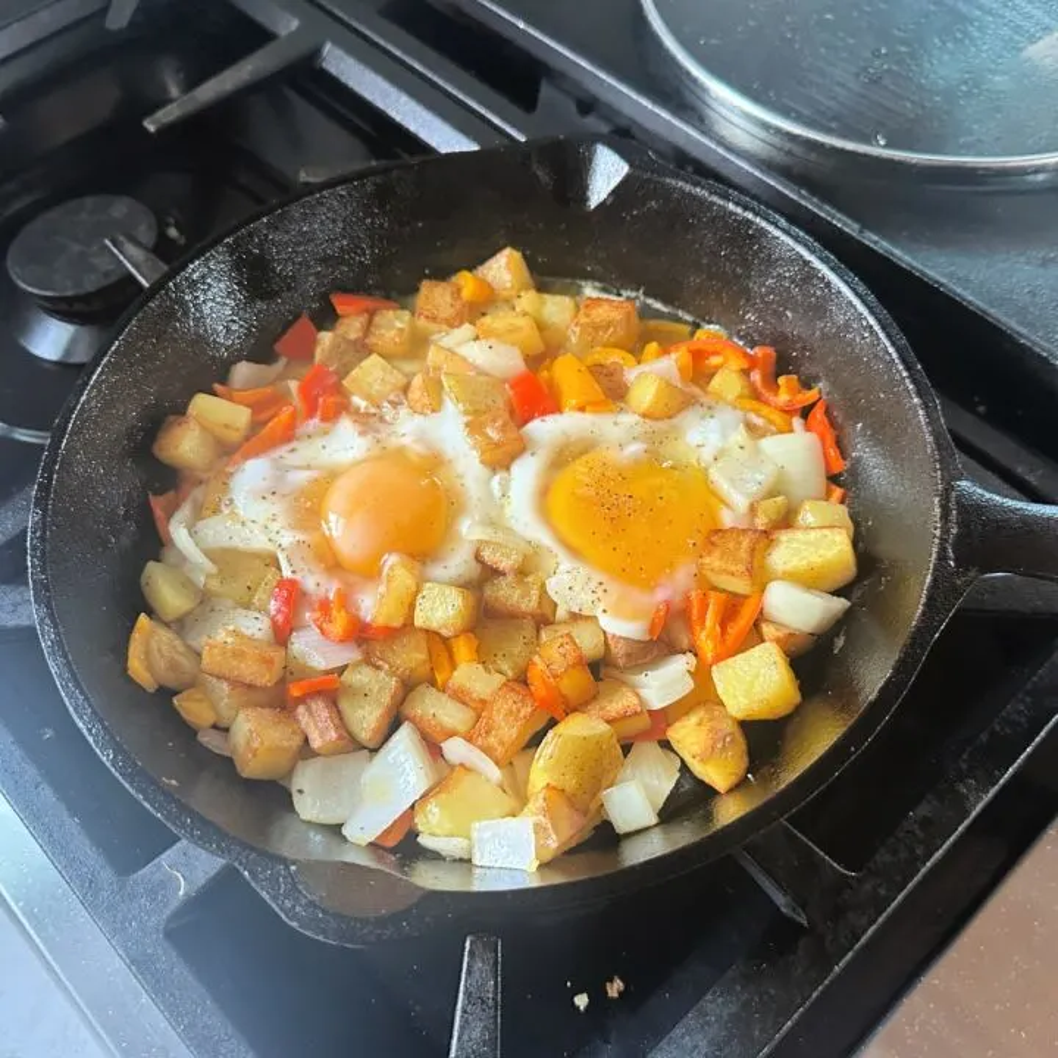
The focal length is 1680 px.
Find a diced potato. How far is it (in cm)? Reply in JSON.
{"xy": [462, 804], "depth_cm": 51.5}
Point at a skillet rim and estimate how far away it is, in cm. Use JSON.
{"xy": [550, 894], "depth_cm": 45.6}
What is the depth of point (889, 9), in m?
0.652
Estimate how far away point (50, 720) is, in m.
0.555
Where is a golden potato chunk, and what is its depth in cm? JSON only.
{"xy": [811, 557], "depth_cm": 54.9}
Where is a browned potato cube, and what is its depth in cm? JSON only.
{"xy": [243, 659], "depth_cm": 53.5}
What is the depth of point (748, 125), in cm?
61.9
